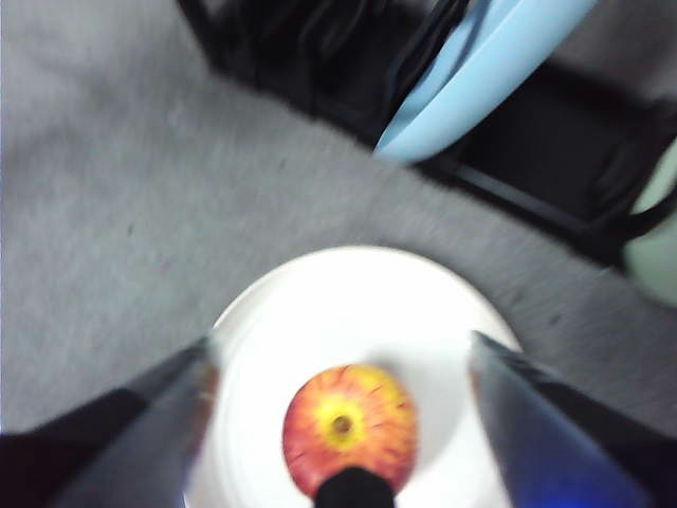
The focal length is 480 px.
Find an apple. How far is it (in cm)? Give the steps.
Position in the image: (351, 417)
Edge pixels: (284, 433), (417, 427)
Size in pixels = sqrt((417 - 284)^2 + (433 - 427)^2) = 133 px
Actual size: about 6.3 cm
Distance = focal length * actual size / size in pixels = 480 * 6.3 / 133 = 22.7 cm
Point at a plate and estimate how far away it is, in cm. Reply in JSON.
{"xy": [388, 309], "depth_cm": 29.9}
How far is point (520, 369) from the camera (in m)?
0.107
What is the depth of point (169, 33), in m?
0.410
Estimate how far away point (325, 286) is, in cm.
30.3
